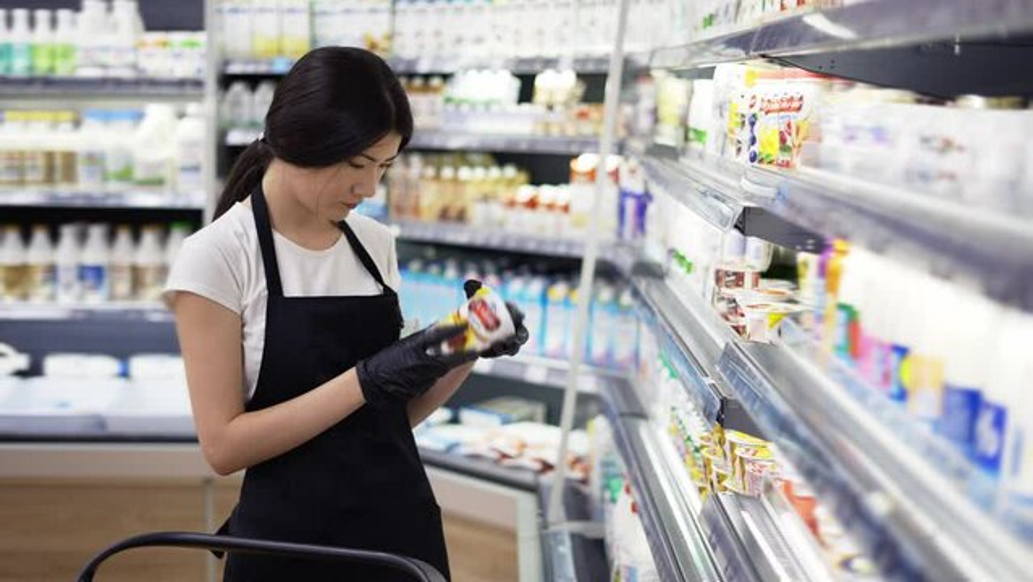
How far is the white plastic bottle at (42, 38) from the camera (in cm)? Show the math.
Opposite edges: (42, 9), (42, 75)
Actual span ≈ 24.3 cm
Apparent span = 75 − 9 = 66 px
Focal length ≈ 1190 px
Distance = focal length × actual span / apparent span = 1190 × 24.3 / 66 = 438.1 cm
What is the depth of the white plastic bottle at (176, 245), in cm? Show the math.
Opposite edges: (190, 228), (167, 269)
Actual span ≈ 17.9 cm
Apparent span = √((190 − 167)² + (269 − 228)²) = 47 px
Distance = focal length × actual span / apparent span = 1190 × 17.9 / 47 = 453.2 cm
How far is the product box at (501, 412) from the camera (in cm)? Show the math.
Opposite edges: (457, 410), (546, 410)
Actual span ≈ 33.0 cm
Apparent span = 546 − 457 = 89 px
Distance = focal length × actual span / apparent span = 1190 × 33.0 / 89 = 441.2 cm
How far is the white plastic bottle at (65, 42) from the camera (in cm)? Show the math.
Opposite edges: (65, 9), (65, 75)
Actual span ≈ 24.3 cm
Apparent span = 75 − 9 = 66 px
Distance = focal length × actual span / apparent span = 1190 × 24.3 / 66 = 438.1 cm
